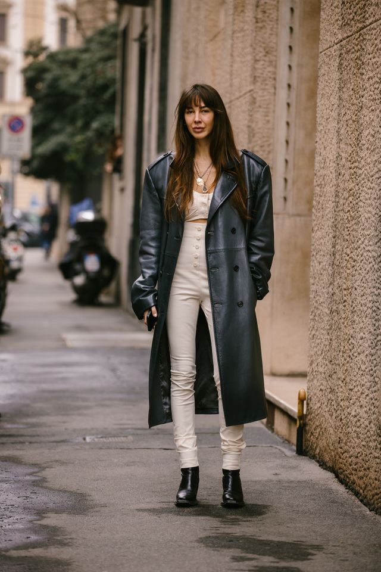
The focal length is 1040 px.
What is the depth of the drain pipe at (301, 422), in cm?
621.7
